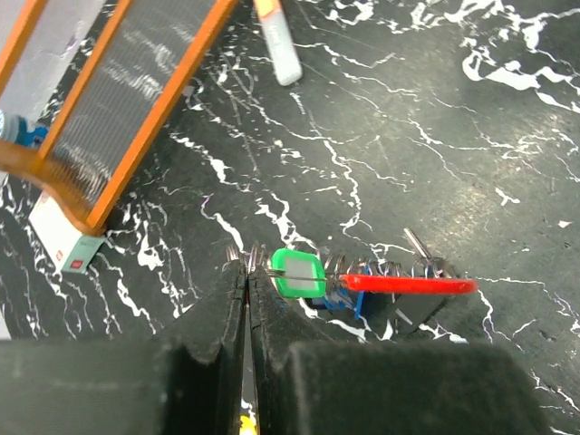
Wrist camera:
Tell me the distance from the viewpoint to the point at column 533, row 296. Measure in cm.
25 cm
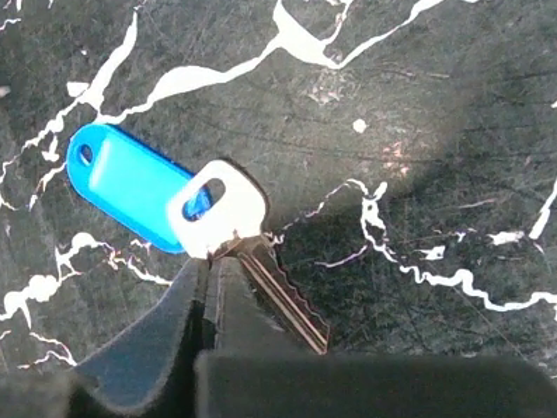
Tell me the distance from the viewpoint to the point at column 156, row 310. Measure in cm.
10 cm
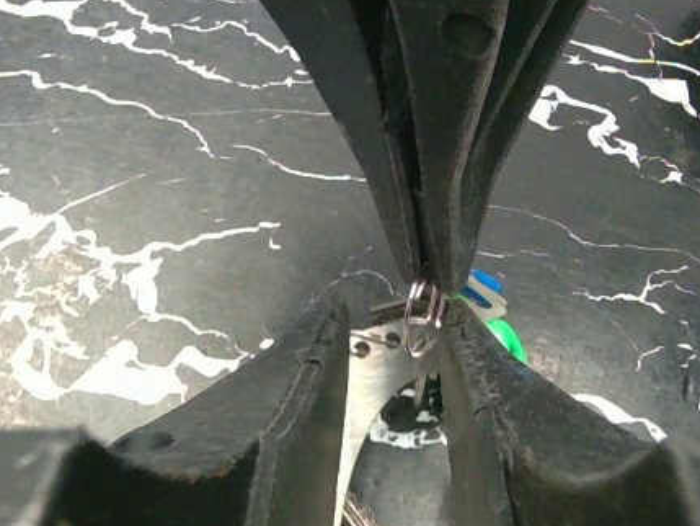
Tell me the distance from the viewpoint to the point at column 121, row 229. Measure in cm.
24 cm
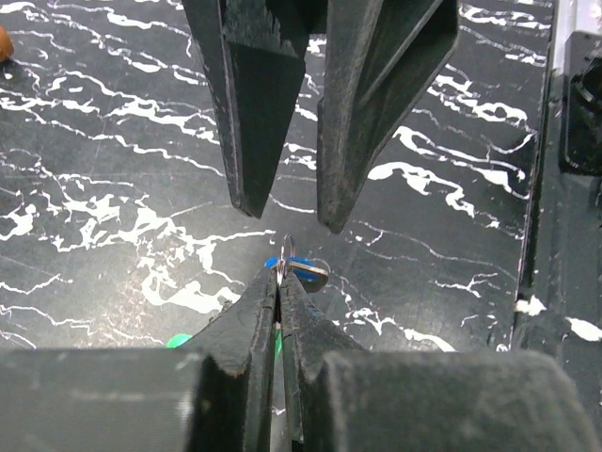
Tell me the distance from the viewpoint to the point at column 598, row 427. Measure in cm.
22 cm
